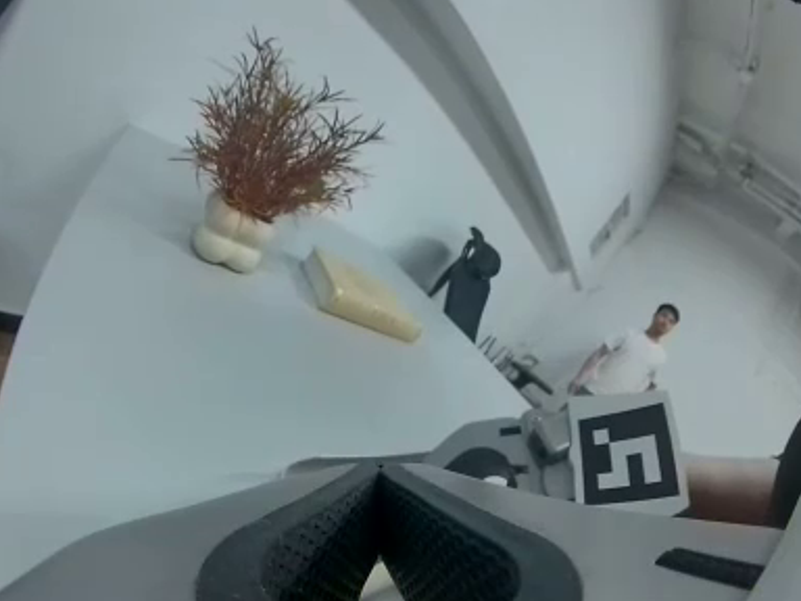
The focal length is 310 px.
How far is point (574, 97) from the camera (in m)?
1.065
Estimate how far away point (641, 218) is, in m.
2.447
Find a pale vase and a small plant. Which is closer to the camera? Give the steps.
Pale vase: at (230, 241), depth ≈ 37.4 cm
Small plant: at (276, 147), depth ≈ 32.6 cm
Compare the depths: 32.6 < 37.4
Closer to the camera: small plant
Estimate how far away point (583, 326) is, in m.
2.719
